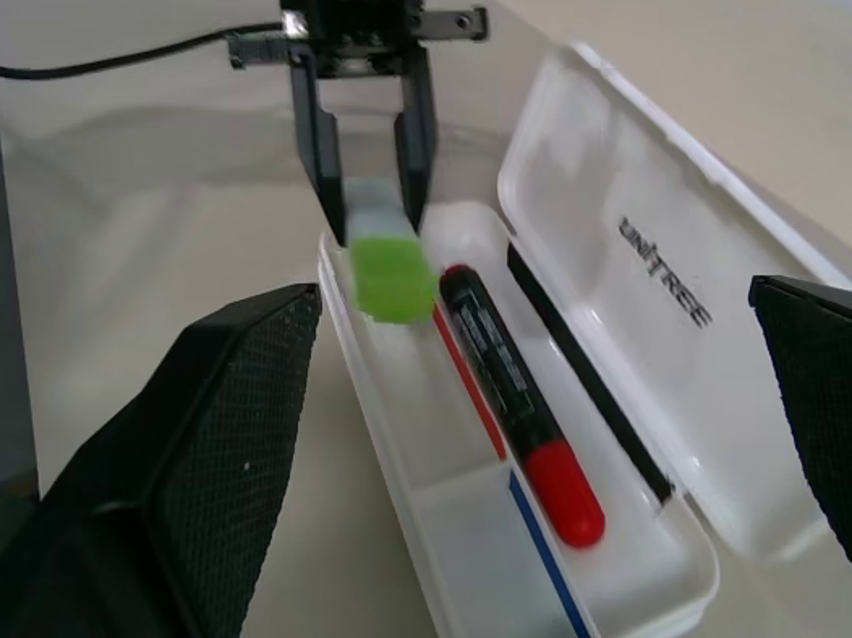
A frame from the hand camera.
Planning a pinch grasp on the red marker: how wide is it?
0.017 m
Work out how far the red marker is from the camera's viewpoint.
0.212 m
